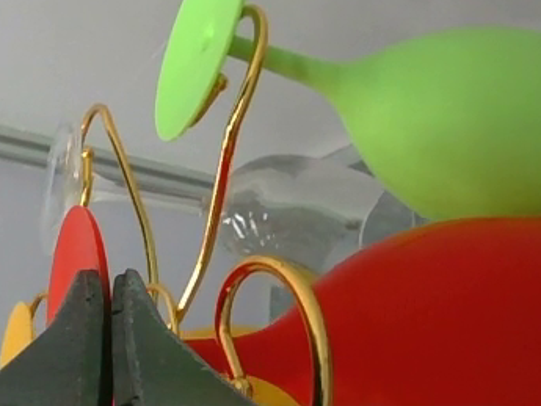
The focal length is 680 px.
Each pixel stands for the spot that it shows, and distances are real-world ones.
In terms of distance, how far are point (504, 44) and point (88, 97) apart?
18.41 inches

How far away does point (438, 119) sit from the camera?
0.831 feet

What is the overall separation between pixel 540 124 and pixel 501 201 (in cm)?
2.9

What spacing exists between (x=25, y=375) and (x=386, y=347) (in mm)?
116

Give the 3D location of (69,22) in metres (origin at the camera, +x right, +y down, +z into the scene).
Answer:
(-0.161, -0.147, 0.529)

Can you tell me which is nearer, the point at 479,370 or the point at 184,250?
the point at 479,370

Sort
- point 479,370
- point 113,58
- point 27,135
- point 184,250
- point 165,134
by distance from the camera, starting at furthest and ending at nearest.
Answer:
point 184,250
point 27,135
point 113,58
point 165,134
point 479,370

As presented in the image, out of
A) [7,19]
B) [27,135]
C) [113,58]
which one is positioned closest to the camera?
[7,19]

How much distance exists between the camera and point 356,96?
25.6cm

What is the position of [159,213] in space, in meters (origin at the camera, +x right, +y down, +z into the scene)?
(-0.138, 0.014, 0.828)

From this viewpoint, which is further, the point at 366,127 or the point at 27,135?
the point at 27,135

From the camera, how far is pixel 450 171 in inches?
9.93

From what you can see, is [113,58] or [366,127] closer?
[366,127]

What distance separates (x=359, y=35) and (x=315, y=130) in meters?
0.170

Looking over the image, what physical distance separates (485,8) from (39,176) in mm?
486

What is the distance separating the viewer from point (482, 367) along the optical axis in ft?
0.608

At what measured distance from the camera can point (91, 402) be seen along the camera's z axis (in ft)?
0.251

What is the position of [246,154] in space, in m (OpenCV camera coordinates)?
(-0.029, -0.054, 0.773)

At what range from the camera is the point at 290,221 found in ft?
1.134

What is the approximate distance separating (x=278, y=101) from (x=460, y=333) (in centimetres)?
48.7

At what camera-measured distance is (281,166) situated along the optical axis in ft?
1.163

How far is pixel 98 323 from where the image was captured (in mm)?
105

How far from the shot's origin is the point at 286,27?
1.776 ft
